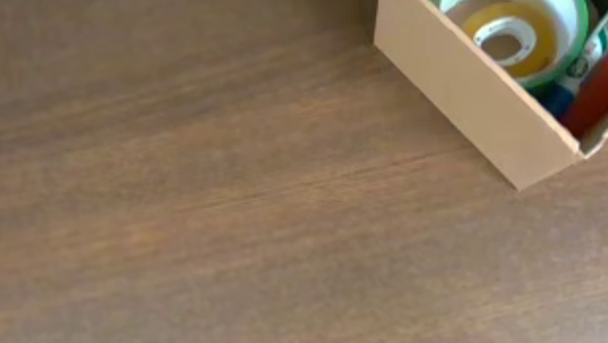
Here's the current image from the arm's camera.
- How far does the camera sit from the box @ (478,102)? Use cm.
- 36 centimetres
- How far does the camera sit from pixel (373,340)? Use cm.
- 39 centimetres
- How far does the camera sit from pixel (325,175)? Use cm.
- 41 centimetres
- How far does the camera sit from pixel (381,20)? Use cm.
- 39 centimetres
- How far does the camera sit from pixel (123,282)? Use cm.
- 40 centimetres
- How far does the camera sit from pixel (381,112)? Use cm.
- 42 centimetres
